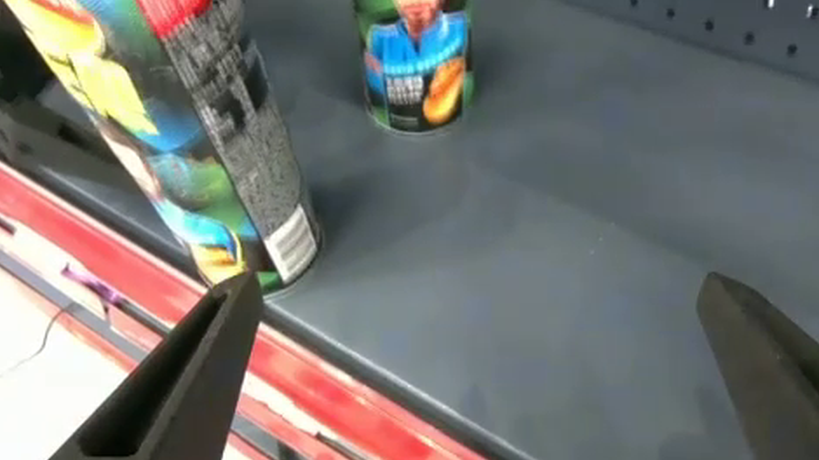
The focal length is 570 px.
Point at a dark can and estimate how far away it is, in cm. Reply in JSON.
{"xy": [413, 28], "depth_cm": 26.2}
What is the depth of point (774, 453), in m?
0.093
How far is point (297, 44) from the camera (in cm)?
37.6
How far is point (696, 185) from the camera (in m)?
0.303
